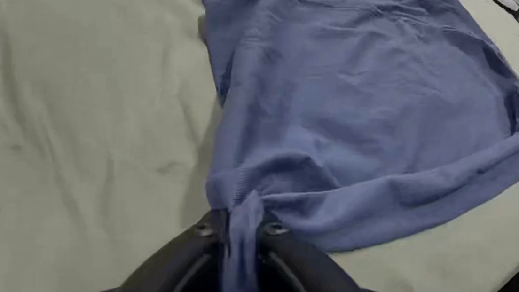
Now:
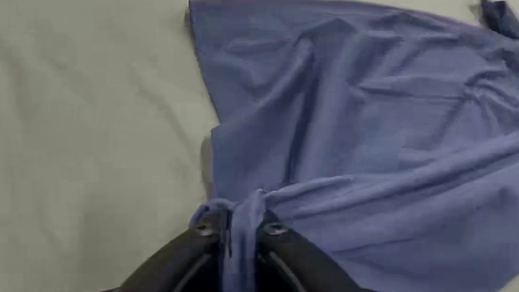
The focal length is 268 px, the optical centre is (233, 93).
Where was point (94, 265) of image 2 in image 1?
[128, 64]
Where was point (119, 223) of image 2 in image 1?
[149, 45]
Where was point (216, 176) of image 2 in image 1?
[211, 23]
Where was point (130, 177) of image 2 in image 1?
[157, 28]
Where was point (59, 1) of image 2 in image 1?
out of view
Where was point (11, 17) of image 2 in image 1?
out of view
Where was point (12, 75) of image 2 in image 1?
out of view
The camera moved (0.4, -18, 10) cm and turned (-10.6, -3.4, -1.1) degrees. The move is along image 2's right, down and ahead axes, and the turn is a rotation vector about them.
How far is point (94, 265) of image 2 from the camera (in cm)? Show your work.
Same point in image 1: (128, 64)
Lens distortion: too large to triangulate
Depth by eye ≈ 13.1 cm
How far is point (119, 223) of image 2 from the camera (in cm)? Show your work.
Same point in image 1: (149, 45)
Lens distortion: too large to triangulate
Depth by eye ≈ 14.9 cm
